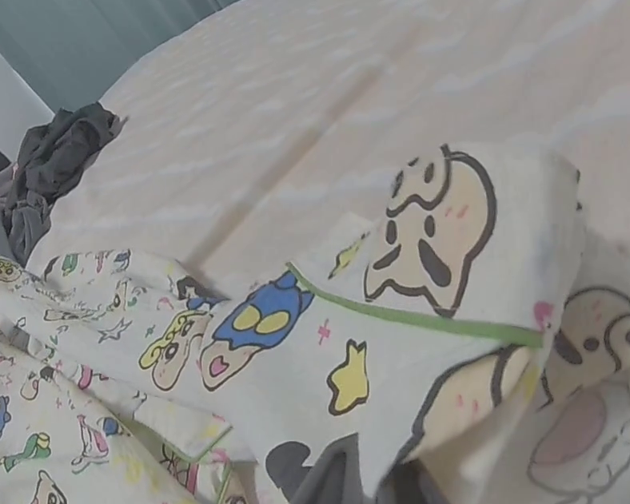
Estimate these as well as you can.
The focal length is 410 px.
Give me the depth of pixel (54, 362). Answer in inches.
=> approximately 12.2 in
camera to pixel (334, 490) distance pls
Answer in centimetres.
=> approximately 7.1 cm
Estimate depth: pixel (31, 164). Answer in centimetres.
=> approximately 72.8 cm
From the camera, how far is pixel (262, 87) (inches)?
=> approximately 19.6 in
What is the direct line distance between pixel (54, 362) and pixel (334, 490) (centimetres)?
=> approximately 32.8 cm
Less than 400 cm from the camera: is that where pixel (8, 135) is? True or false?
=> true
